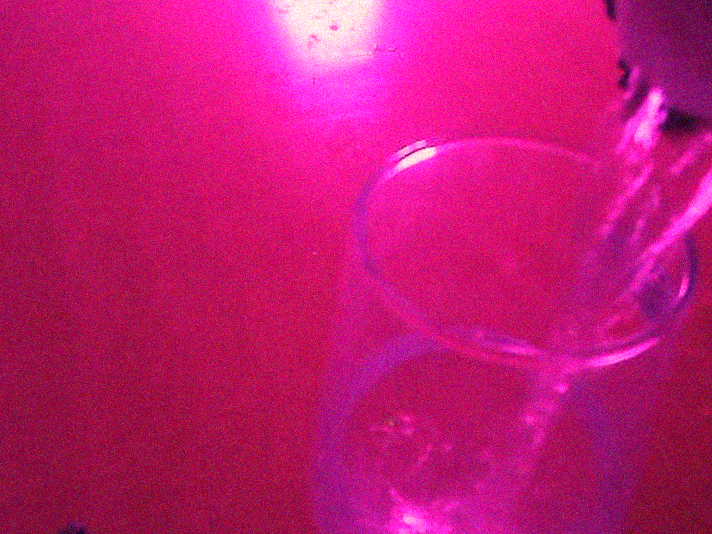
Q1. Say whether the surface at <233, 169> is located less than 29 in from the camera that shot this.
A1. Yep.

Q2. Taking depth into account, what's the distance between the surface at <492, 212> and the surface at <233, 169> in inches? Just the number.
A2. 7.2

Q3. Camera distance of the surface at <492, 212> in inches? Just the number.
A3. 17.7

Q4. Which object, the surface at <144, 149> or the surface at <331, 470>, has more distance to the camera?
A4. surface at <144, 149>

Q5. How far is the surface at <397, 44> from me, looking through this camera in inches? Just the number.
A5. 23.9

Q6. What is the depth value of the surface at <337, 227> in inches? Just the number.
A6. 17.2

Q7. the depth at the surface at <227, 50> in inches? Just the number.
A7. 23.3

